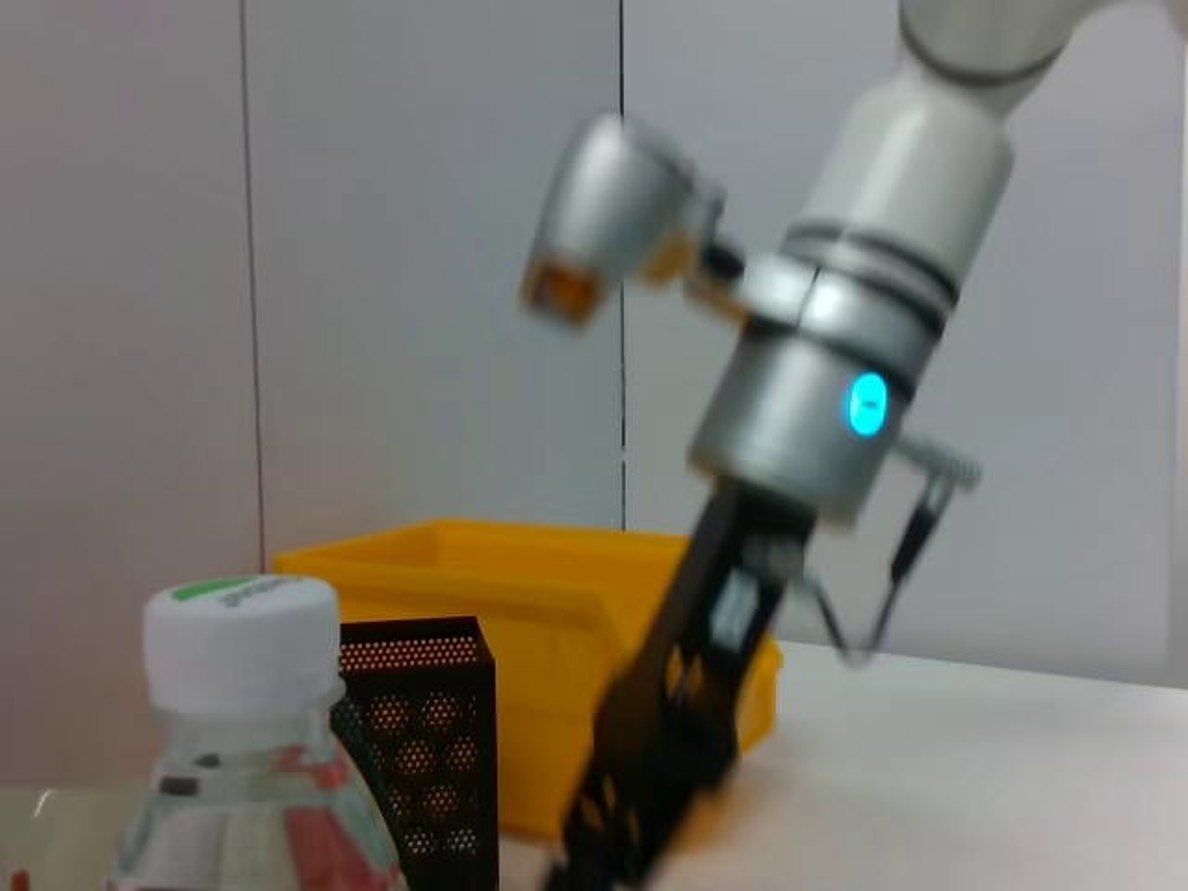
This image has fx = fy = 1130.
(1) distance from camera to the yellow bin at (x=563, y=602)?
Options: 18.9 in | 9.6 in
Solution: 18.9 in
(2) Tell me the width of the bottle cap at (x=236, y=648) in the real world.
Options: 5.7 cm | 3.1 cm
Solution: 3.1 cm
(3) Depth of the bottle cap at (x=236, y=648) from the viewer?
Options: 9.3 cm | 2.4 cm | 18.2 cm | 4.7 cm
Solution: 18.2 cm
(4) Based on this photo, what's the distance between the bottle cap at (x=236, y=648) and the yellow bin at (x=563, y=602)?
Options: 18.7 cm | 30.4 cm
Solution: 30.4 cm
